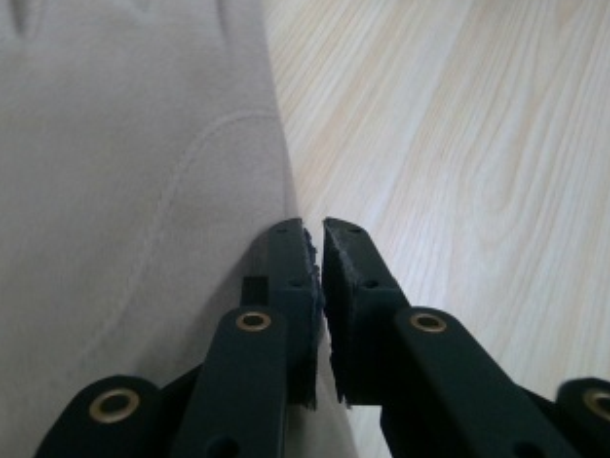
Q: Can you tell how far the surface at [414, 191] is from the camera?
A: About 145mm.
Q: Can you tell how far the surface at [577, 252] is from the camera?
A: About 156mm.
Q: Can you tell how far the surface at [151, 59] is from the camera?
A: About 123mm.
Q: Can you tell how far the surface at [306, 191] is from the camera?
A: About 133mm.
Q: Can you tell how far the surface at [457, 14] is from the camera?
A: About 178mm.
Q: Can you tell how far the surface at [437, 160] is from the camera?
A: About 152mm.
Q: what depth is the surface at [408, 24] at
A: About 169mm.
